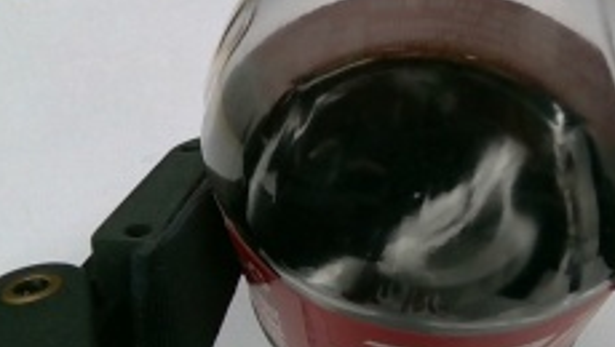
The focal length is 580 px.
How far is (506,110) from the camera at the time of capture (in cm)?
6.7

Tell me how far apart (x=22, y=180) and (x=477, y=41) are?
174mm

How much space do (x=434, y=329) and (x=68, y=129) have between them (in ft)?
0.574

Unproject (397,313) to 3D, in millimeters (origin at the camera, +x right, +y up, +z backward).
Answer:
(11, -17, -70)

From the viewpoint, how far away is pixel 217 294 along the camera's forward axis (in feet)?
0.304

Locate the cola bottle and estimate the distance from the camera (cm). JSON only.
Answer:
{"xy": [437, 209], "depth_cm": 6.8}

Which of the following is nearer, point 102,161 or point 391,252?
point 391,252

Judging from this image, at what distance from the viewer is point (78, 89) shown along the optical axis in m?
0.222

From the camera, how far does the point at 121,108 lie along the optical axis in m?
0.215

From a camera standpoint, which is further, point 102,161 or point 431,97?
point 102,161

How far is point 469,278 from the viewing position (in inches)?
2.68

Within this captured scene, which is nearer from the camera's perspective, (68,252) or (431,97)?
(431,97)

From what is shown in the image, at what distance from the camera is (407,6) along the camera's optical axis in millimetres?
68

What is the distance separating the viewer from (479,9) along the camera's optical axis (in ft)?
0.215

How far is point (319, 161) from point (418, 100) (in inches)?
0.57

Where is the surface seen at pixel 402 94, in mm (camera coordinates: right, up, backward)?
(12, 10, -69)

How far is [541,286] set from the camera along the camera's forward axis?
0.224ft

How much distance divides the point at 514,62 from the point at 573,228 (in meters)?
0.022
